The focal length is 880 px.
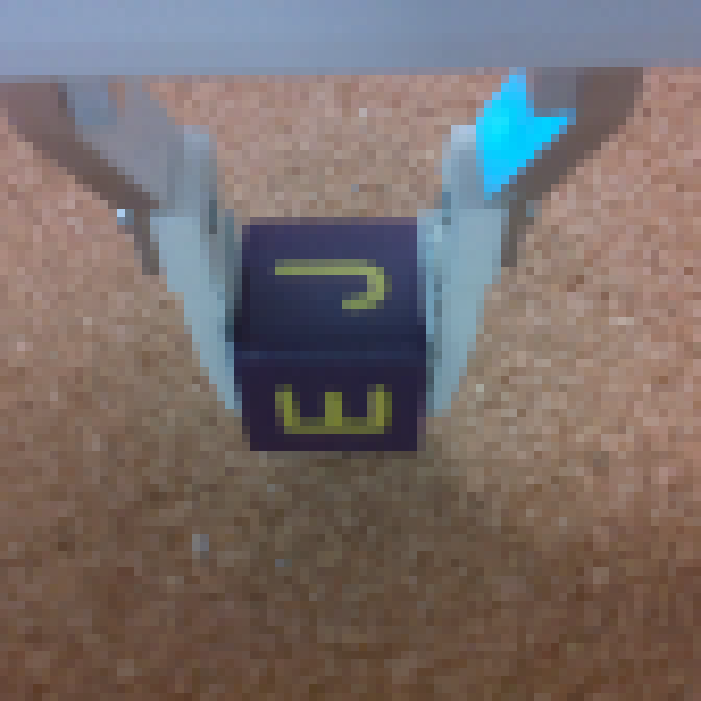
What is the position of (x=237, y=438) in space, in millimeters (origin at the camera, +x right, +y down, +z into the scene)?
(-32, 23, 234)

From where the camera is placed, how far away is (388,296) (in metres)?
0.170

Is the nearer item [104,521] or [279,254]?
[279,254]

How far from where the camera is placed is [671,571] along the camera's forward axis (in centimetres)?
20.1

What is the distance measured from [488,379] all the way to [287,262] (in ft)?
0.262

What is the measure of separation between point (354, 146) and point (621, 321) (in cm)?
10.5

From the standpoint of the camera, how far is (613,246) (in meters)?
0.251

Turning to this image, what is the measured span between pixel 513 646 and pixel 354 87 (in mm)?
191

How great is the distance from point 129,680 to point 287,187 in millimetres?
152

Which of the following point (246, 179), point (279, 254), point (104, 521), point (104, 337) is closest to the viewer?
point (279, 254)

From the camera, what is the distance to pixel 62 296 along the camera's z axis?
0.265m

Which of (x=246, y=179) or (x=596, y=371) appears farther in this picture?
(x=246, y=179)

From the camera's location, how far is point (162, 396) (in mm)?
243

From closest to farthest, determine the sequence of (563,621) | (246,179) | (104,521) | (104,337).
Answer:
(563,621) < (104,521) < (104,337) < (246,179)

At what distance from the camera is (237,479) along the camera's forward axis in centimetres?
22.7

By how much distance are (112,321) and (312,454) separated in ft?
0.251

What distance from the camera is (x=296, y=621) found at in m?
0.206

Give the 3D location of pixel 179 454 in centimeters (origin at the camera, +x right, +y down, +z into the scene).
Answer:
(-4.8, 2.7, 23.3)

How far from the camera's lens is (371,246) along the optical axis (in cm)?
17.7

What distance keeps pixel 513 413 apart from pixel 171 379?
9.5cm

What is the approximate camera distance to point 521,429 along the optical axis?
0.224m

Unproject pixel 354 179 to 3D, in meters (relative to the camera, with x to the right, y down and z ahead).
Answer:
(-0.001, -0.055, 0.278)

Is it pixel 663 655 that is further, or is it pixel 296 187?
pixel 296 187
